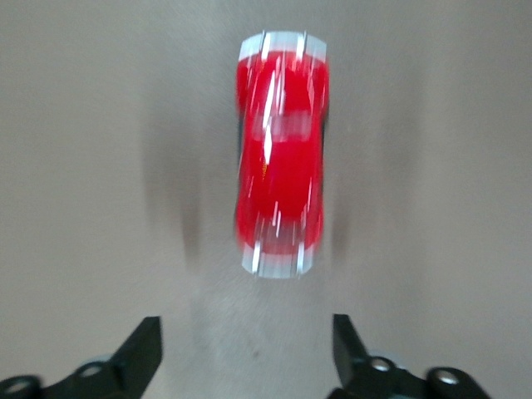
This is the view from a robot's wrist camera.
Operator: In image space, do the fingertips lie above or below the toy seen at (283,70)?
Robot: below
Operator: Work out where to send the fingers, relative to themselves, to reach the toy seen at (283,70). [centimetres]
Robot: 1.7 to the right, 12.0 up, 2.1 back
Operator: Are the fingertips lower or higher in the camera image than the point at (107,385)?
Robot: higher
